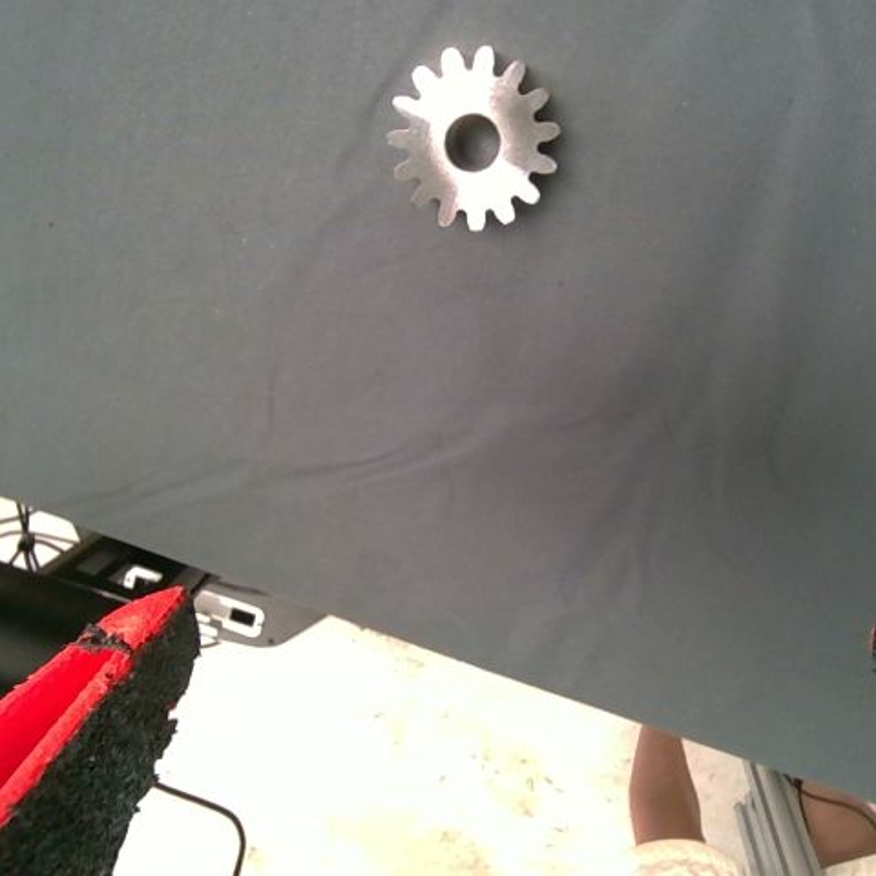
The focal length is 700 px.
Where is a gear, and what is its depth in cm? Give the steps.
Pixel: (460, 95)
Opposite edges: (414, 70), (528, 203)
Apparent span = sqrt((528 - 414)^2 + (203 - 70)^2) = 175 px
Actual span ≈ 4.8 cm
Distance = focal length * actual span / apparent span = 700 * 4.8 / 175 = 19.2 cm
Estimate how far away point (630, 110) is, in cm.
21.8
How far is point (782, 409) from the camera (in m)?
0.26
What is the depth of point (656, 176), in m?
0.23
